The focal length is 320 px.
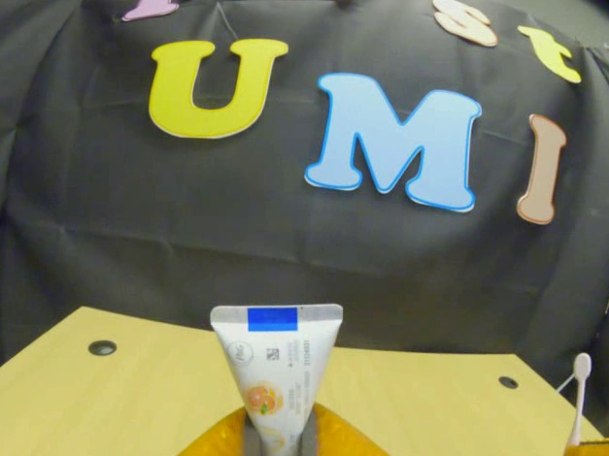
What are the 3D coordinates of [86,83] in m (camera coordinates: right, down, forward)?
(-0.532, -0.463, 0.574)

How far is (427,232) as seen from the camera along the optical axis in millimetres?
659

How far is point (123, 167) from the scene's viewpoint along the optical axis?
619mm

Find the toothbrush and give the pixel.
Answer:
(582, 366)

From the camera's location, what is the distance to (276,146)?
24.82 inches

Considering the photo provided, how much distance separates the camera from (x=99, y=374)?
0.39 metres

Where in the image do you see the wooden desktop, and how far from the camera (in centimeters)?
(66, 426), 24.4 centimeters

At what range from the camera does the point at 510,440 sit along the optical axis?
337 millimetres

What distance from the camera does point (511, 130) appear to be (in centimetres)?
62.3

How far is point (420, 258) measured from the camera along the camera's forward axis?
66.4 cm

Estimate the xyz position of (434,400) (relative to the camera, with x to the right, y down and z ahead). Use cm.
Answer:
(26.5, 36.2, 47.7)

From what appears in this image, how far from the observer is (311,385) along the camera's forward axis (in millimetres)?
94

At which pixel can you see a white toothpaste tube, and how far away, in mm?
(277, 377), 91 mm

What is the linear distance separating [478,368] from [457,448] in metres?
0.33

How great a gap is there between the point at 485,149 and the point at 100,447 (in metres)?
0.96

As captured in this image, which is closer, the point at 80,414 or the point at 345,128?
the point at 80,414

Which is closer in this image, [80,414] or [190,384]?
[80,414]

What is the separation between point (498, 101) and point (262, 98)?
1.878 feet

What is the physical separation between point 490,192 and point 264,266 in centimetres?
56.6
